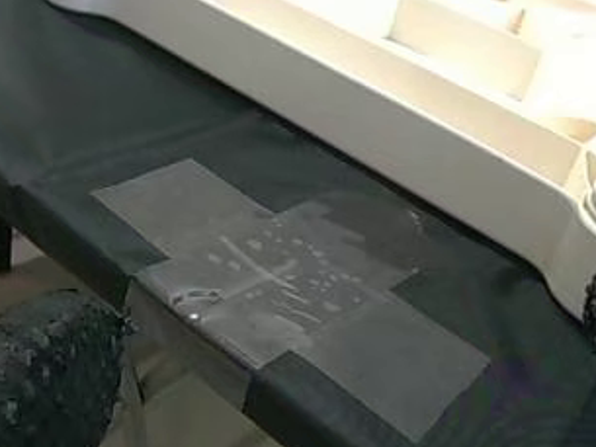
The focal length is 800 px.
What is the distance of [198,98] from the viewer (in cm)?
39.3

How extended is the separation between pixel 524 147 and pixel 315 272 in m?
0.121

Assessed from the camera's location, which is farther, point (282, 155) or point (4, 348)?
point (282, 155)

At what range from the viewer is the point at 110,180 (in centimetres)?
31.2

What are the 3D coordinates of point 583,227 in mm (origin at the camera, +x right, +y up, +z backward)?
(107, -1, -297)

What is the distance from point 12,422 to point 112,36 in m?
0.393

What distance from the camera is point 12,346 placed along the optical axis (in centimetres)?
7.9

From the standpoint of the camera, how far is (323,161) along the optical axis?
14.49 inches

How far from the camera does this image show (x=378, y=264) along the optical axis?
30.4 cm

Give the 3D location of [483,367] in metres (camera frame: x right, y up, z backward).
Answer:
(0.062, -0.048, -0.265)

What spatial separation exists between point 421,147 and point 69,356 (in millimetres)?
265

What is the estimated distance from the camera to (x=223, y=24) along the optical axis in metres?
0.393

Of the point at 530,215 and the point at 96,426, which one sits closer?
the point at 96,426

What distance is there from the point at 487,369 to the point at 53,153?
0.186 meters

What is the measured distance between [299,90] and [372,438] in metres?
0.188

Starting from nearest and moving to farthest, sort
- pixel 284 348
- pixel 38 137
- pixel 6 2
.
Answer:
pixel 284 348, pixel 38 137, pixel 6 2

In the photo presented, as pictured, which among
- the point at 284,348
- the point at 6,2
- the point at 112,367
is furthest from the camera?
the point at 6,2

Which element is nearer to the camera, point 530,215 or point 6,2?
point 530,215

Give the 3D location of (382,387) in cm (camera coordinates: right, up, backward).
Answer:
(2.6, -5.0, -24.4)

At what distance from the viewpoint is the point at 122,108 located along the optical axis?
367 millimetres

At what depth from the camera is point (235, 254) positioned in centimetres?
28.9

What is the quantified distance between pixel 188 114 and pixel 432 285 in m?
0.147

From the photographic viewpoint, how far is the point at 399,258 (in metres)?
0.312
